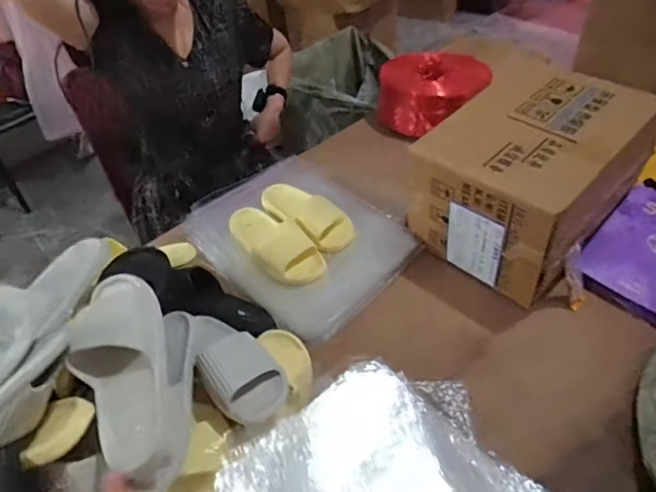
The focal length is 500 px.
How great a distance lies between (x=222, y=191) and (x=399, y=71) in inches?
21.27

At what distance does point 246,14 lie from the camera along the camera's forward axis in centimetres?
115.2

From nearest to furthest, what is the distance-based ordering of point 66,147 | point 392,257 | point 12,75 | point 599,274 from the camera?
point 599,274
point 392,257
point 12,75
point 66,147

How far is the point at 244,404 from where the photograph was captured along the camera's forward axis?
2.277 ft

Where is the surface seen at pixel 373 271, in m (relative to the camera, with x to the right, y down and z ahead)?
(0.090, 0.050, 0.999)

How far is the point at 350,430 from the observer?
71.2cm

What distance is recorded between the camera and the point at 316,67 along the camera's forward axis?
1577 millimetres

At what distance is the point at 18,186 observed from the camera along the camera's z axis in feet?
6.477

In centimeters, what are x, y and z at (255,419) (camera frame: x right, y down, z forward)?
(-10.0, 24.1, 69.9)

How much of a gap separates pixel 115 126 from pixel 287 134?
452mm

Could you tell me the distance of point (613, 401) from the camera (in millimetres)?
730

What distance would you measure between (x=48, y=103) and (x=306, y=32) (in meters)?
1.052

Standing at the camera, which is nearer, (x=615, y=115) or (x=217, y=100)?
(x=615, y=115)

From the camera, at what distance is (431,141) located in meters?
0.874

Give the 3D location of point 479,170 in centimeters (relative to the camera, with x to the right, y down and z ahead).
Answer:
(24.2, -12.0, 79.5)

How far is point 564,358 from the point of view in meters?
0.781

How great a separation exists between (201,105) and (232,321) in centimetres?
52.9

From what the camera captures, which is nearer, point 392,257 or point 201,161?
point 392,257

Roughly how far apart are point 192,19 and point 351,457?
0.919 meters

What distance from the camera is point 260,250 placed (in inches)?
39.03

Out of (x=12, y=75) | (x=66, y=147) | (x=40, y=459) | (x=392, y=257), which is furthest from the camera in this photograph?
(x=66, y=147)

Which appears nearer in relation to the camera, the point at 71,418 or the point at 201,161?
the point at 71,418

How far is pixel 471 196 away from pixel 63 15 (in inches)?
30.33
